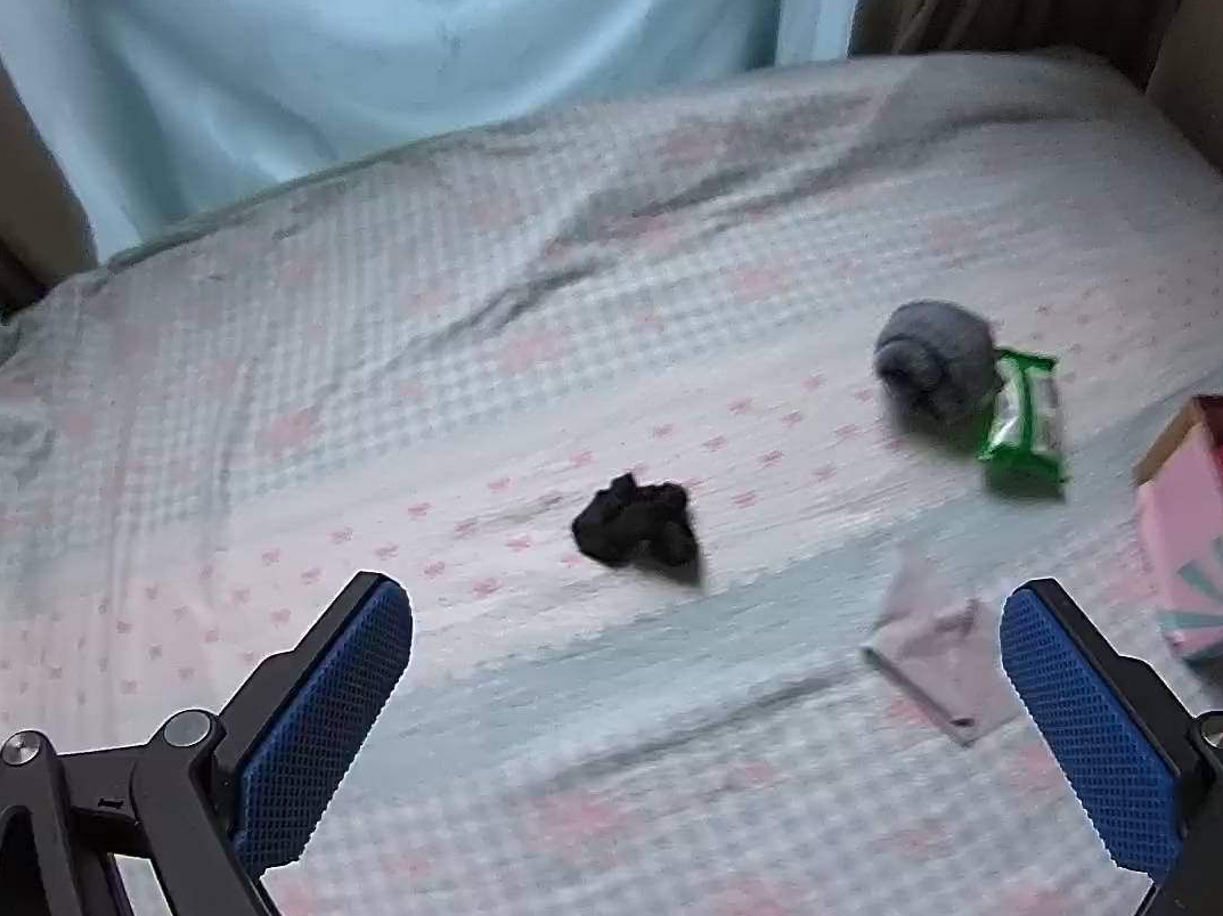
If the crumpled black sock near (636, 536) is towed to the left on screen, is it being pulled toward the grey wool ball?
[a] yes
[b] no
[b] no

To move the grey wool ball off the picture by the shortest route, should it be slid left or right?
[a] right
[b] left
[a] right

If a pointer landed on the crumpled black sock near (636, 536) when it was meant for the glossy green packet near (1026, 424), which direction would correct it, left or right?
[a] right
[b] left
[a] right

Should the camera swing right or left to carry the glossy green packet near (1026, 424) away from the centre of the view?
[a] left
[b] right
[a] left

